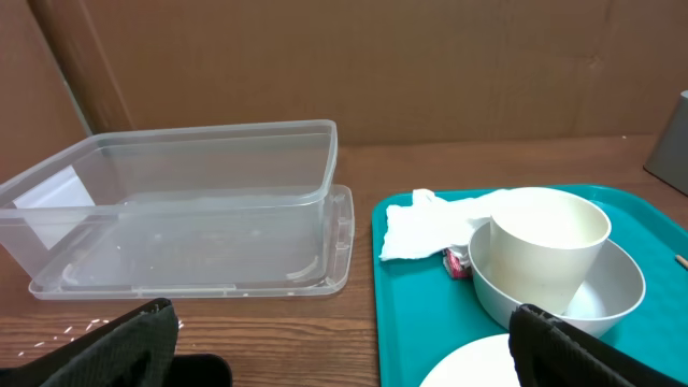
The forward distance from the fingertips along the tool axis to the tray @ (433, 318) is 14 cm.
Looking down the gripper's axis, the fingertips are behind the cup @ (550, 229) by 16 cm.
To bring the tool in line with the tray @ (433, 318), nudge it right.
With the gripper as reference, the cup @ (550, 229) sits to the right.
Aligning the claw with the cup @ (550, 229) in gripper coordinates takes 16 cm to the right and 7 cm down.
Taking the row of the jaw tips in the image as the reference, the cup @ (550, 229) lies above it.
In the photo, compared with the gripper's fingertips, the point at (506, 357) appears lower.
